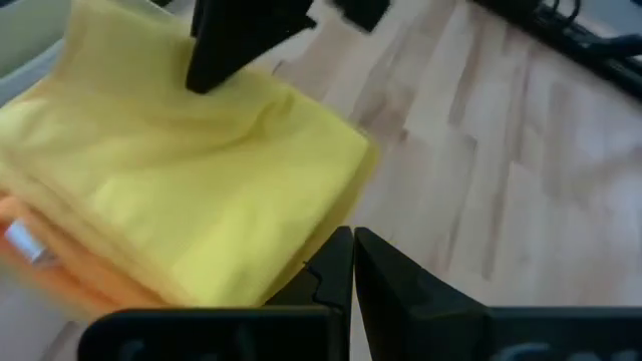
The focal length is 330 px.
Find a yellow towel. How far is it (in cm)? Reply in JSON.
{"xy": [199, 186], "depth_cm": 17.8}
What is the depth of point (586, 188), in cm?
38.3
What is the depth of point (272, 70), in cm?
32.4
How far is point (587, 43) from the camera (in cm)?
49.2
